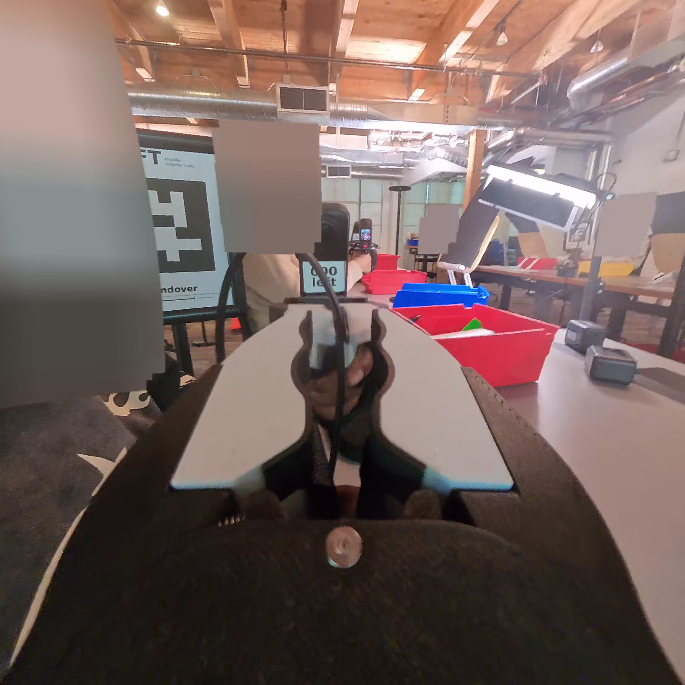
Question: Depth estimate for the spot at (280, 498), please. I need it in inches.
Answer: approx. 2.9 in

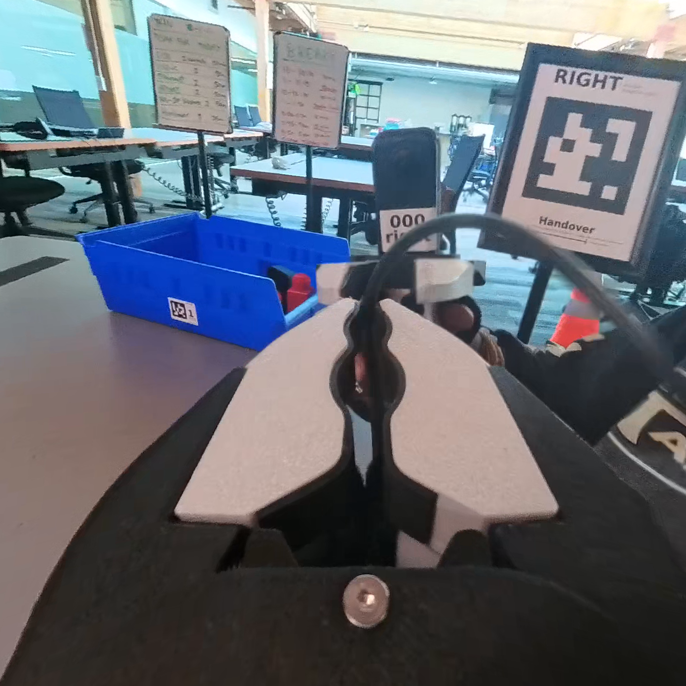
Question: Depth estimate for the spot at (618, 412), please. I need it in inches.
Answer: approx. 11.4 in

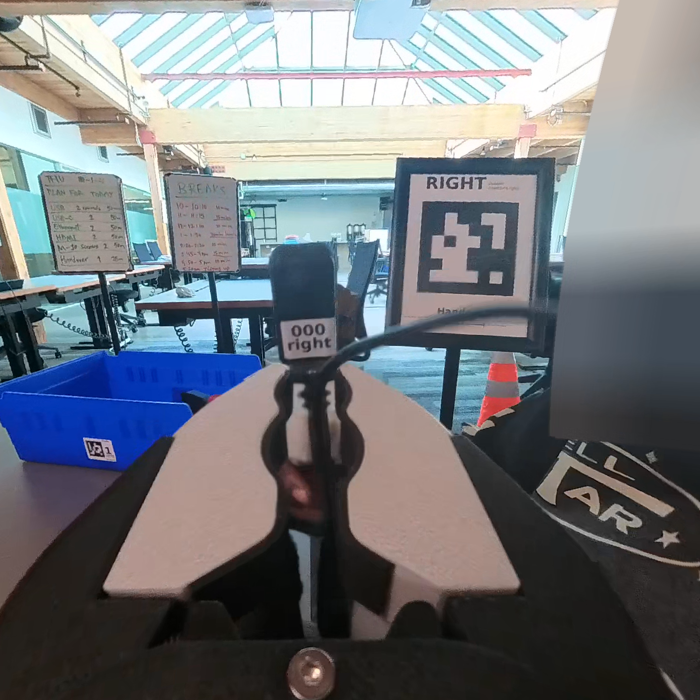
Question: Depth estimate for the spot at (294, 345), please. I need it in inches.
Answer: approx. 11.5 in

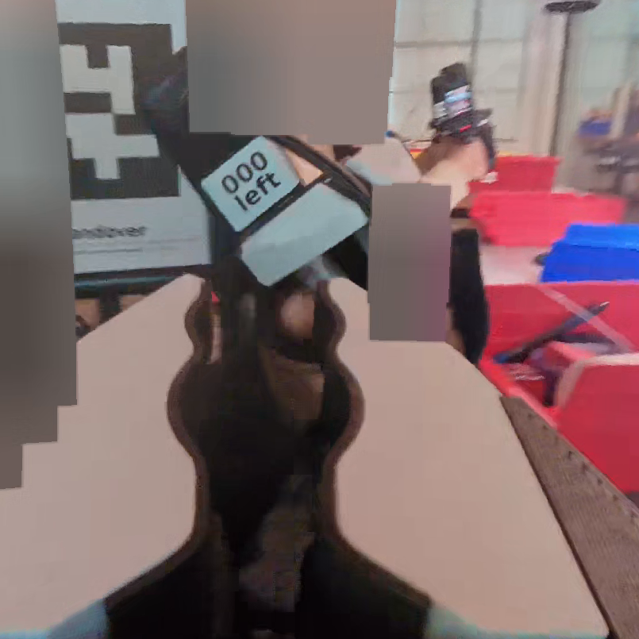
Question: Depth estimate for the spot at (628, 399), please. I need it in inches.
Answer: approx. 17.0 in

